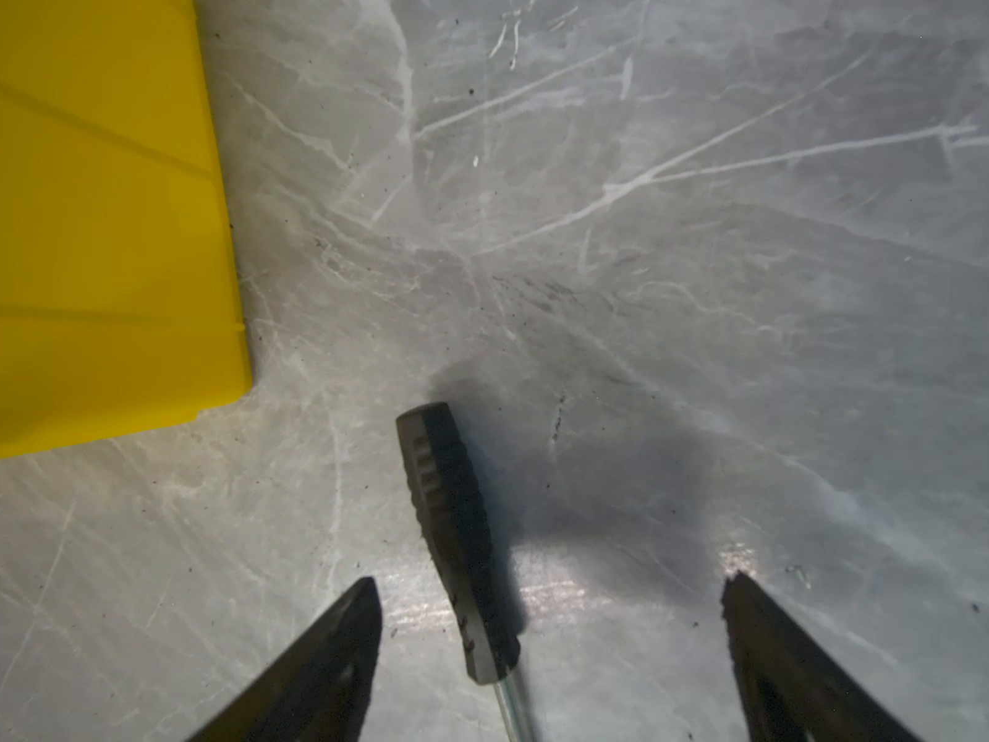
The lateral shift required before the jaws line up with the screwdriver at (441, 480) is 32 millimeters to the left.
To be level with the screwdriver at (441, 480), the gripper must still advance 25 millimeters.
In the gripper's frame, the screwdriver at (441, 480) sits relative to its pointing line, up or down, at 12 millimeters up.
